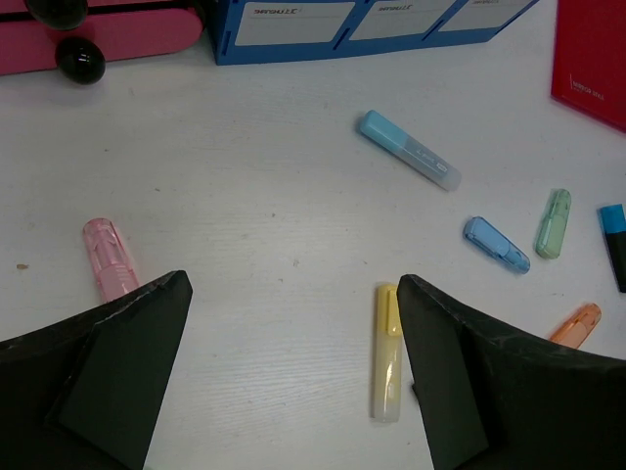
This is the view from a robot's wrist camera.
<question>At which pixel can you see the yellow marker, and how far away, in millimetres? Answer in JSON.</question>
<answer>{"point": [387, 352], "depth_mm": 333}</answer>
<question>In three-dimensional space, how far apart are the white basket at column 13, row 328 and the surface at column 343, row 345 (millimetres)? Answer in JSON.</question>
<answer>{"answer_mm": null}</answer>
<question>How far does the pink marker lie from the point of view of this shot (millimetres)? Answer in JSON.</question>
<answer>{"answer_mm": 274}</answer>
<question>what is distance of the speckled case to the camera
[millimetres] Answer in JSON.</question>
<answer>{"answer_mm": null}</answer>
